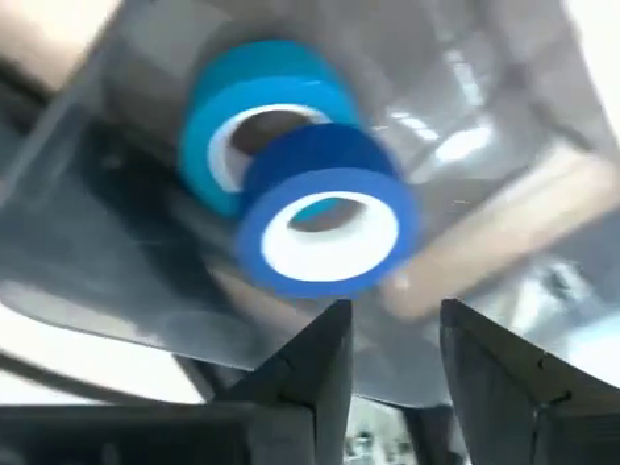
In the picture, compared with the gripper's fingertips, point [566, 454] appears lower.
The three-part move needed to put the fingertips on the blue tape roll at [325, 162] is 2.0 cm left, 3.5 cm up and 2.6 cm forward.
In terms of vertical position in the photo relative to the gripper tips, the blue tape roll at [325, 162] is further up.
